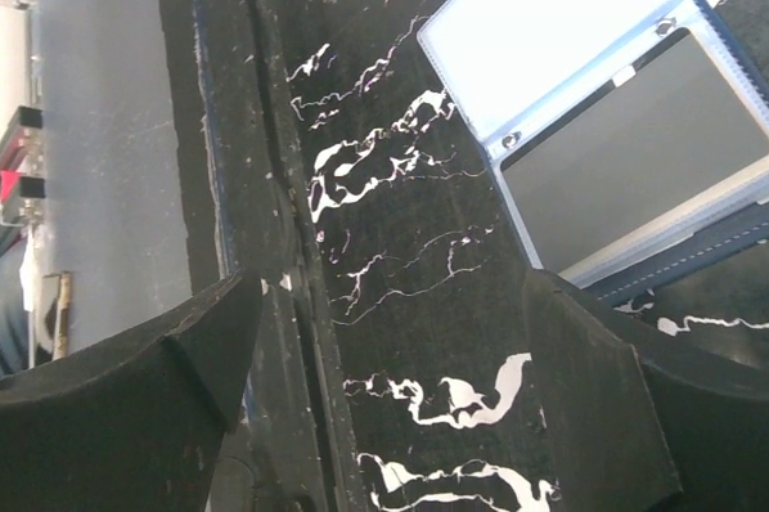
If only the left half of the picture were kept, would the card holder seen at column 580, row 28 be cropped out?
Answer: Yes.
If the grey rectangle were moved to the opposite side of the gripper, would it then be to the left of the gripper from the camera's view?
Answer: Yes.
If the gripper moved sideways into the grey rectangle, which side of the gripper, right or left, would trail behind the contact, as the camera sees it?
Answer: Left.
